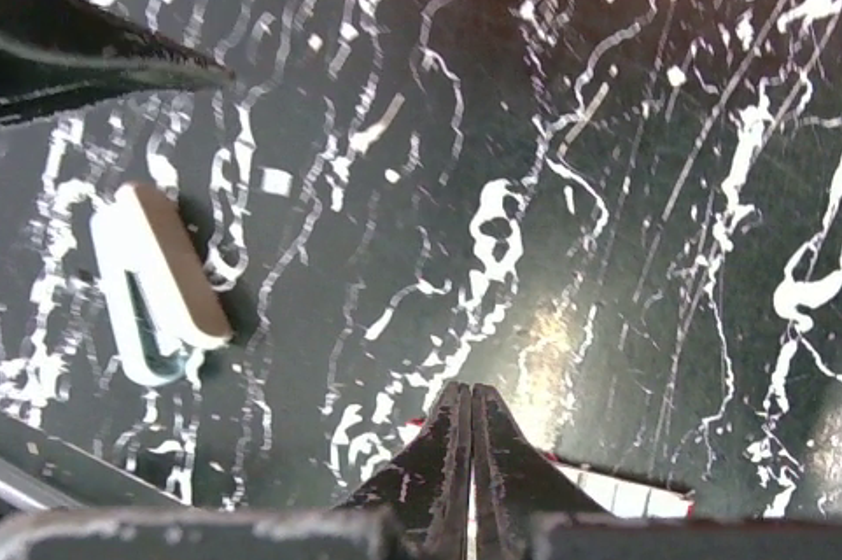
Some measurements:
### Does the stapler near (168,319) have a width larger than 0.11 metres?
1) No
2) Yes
1)

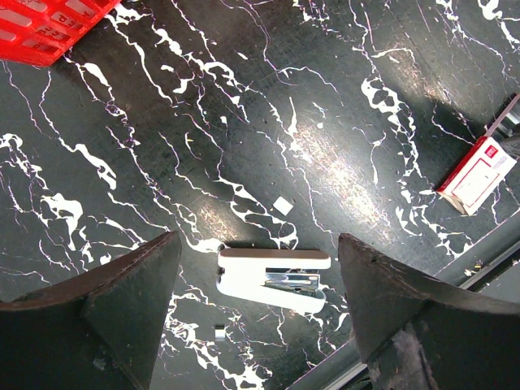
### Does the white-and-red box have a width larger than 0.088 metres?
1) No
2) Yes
1)

